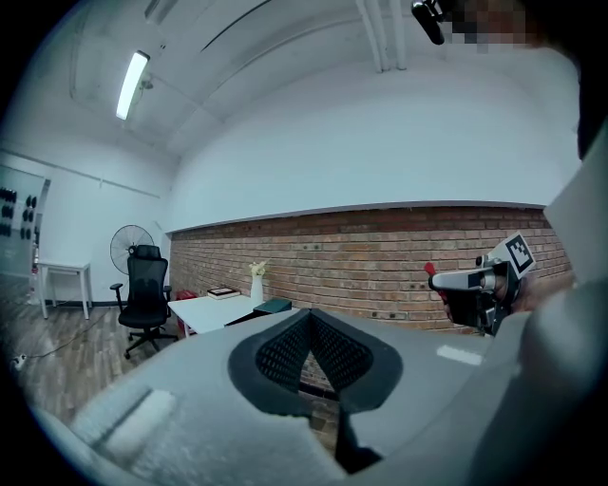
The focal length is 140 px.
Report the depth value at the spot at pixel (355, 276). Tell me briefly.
84.8 cm from the camera.
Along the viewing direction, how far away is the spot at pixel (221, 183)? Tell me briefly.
It's about 135.7 cm away.
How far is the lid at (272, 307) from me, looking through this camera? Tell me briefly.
About 81.9 cm.
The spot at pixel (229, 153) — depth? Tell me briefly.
I'd say 140.5 cm.
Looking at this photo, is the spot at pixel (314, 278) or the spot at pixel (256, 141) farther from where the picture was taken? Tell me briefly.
The spot at pixel (256, 141), I'd say.
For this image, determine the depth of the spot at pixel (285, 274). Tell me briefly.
The camera is 105.8 cm from the spot at pixel (285, 274).
